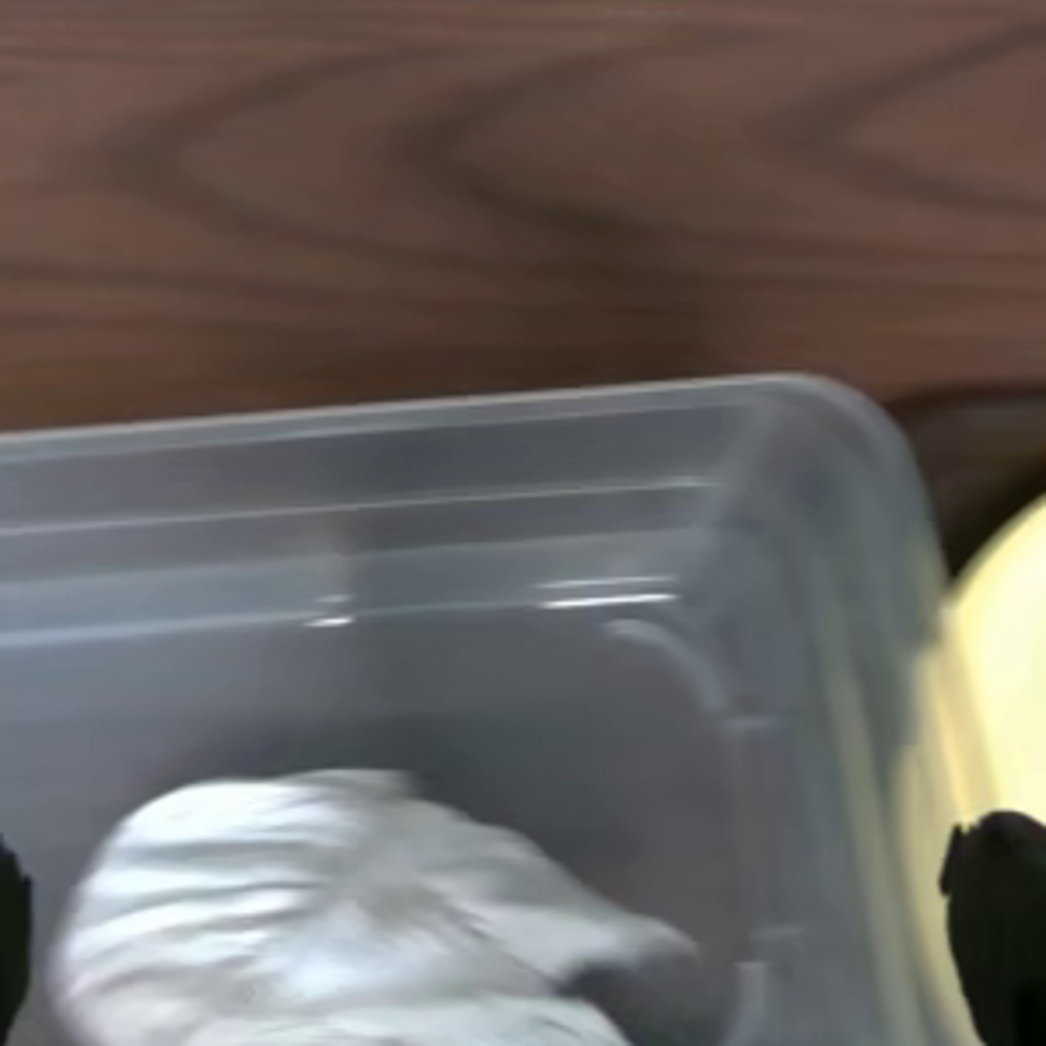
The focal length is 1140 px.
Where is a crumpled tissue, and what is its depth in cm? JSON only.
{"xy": [348, 935], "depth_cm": 22.5}
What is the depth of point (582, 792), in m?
0.261
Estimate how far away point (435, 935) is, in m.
0.226
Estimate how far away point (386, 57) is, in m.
0.349
